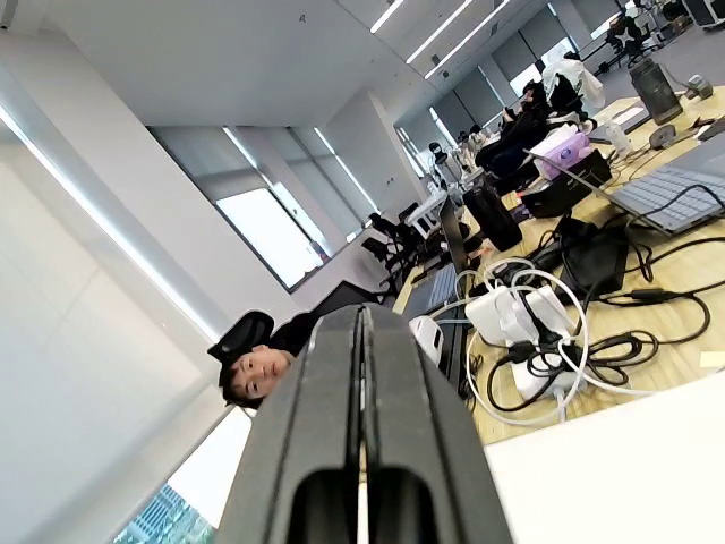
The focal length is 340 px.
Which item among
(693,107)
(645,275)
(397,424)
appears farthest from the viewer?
(693,107)

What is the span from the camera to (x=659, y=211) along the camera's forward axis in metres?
0.61

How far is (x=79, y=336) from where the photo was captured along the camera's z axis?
1.39m

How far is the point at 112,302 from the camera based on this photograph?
154.5 cm

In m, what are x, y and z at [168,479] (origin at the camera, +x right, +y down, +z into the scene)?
(-0.788, 0.763, 1.395)

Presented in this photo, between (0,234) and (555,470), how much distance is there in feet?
6.33

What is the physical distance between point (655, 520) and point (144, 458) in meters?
1.63

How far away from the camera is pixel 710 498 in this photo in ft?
0.82

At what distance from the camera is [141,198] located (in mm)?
1604

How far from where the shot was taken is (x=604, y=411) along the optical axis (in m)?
0.37

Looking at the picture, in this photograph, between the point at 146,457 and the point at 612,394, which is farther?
the point at 146,457

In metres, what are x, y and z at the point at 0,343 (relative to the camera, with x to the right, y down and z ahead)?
(-1.259, 0.181, 1.175)

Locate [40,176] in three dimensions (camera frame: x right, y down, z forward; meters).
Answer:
(-1.453, -0.522, 1.534)

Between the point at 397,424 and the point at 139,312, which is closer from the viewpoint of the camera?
the point at 397,424

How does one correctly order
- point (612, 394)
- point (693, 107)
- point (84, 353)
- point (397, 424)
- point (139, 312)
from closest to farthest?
1. point (397, 424)
2. point (612, 394)
3. point (693, 107)
4. point (84, 353)
5. point (139, 312)

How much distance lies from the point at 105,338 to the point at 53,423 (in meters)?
0.37

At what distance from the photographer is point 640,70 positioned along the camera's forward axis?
103.4 cm

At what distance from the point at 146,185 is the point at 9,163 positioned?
53.1 centimetres

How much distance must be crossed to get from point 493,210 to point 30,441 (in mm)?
1669

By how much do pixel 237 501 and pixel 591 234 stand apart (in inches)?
31.91

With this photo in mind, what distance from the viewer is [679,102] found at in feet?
3.29

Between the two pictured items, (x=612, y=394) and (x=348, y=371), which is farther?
(x=612, y=394)

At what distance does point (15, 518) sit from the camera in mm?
1002
